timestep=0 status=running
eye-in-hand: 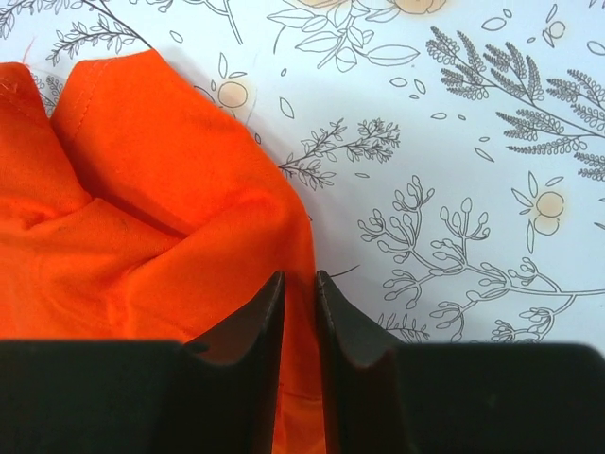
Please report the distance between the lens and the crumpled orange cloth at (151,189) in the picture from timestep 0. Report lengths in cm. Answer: Roughly 16.0 centimetres from the viewpoint.
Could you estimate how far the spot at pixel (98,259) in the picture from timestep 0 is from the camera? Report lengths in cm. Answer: That's 15.1 centimetres.
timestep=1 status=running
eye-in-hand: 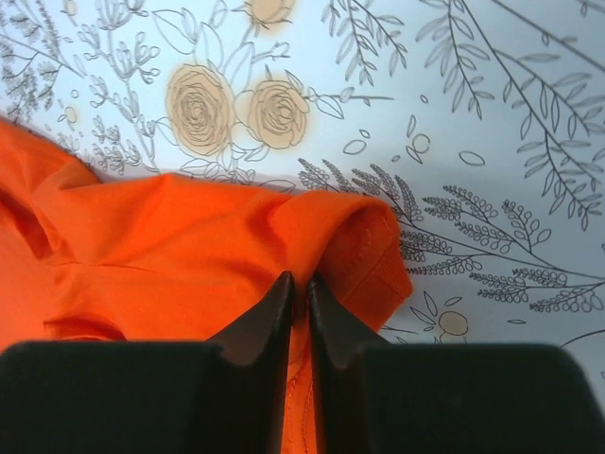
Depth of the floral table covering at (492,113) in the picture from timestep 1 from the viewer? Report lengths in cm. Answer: Estimated at 11.0 centimetres.
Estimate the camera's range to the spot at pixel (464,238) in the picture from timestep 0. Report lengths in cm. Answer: Maybe 15.3 centimetres.
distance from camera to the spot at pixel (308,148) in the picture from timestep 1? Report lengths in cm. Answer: Depth: 14.3 centimetres.
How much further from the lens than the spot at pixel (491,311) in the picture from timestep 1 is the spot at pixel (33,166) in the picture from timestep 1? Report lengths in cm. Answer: 8.4 centimetres behind.
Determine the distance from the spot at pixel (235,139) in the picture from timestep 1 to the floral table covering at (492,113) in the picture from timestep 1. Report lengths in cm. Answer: Looks like 9.8 centimetres.
